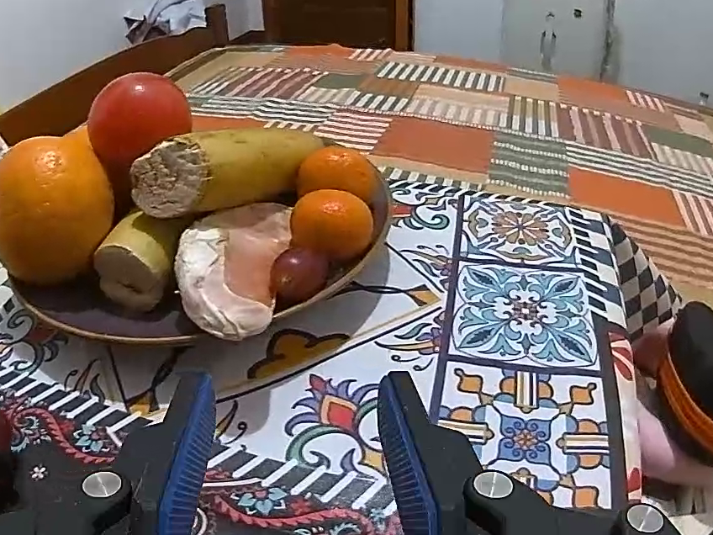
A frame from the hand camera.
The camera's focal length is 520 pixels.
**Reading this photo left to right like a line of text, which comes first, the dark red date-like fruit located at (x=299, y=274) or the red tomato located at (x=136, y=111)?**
The red tomato

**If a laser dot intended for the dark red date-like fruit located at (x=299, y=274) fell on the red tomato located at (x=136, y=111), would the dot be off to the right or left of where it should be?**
Left

